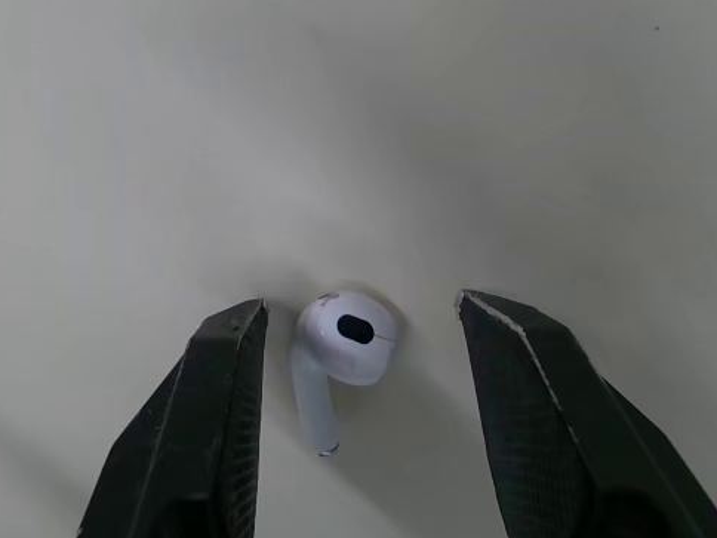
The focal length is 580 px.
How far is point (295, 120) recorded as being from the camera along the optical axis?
3.83 inches

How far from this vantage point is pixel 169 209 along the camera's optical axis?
100mm

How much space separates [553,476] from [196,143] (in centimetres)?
7.3

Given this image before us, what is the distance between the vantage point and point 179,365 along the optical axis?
0.075 m

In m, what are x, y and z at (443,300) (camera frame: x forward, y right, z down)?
(0.103, 0.015, 0.005)

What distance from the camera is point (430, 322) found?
4.11 inches

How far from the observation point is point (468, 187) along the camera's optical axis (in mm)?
99

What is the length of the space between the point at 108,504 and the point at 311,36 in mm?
73

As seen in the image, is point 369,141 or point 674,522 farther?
point 369,141

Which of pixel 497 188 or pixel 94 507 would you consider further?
pixel 497 188

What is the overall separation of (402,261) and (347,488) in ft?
0.148

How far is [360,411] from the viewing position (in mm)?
109

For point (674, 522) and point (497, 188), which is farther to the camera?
point (497, 188)

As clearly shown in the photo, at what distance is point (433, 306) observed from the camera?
10.3cm

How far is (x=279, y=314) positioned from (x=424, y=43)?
5.2 cm

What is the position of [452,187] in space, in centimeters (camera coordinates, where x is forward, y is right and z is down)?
(9.9, 1.6, -1.4)

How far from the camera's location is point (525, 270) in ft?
0.329

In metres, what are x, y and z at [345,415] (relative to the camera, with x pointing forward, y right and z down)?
(0.109, -0.002, 0.027)

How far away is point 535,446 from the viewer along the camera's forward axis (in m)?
0.072

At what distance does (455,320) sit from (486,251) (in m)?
0.014

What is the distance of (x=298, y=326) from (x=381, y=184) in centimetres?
2.9
